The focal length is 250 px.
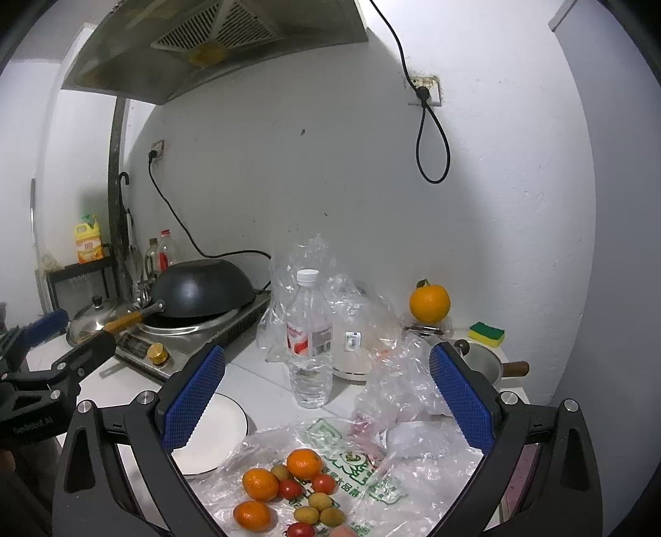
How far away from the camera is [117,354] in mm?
466

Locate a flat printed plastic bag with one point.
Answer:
(363, 475)

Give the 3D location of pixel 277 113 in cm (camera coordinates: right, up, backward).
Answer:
(-14.6, 45.8, -63.5)

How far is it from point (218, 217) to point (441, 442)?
2.693ft

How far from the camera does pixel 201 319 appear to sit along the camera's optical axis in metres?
0.508

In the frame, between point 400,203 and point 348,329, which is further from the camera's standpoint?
point 400,203

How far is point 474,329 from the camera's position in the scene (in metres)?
0.550

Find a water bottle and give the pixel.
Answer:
(310, 339)

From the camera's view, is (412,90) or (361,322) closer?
(361,322)

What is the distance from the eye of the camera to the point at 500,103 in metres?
0.441

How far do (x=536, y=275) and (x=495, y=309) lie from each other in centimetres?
15.5

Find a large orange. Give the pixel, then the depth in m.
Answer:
(429, 302), 0.516 m

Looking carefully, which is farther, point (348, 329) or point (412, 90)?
point (412, 90)

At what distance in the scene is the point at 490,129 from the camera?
474 millimetres

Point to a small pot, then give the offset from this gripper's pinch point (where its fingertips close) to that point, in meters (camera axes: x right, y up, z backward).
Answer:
(483, 359), offset (0.279, -0.124, -0.242)

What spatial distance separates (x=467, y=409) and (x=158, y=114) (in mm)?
1288

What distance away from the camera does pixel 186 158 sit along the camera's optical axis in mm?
766

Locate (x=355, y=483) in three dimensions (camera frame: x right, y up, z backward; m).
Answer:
(0.035, -0.264, -0.230)

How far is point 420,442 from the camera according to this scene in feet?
0.778

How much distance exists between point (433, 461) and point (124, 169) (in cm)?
152.2

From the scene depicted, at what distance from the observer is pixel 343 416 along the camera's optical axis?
1.175ft
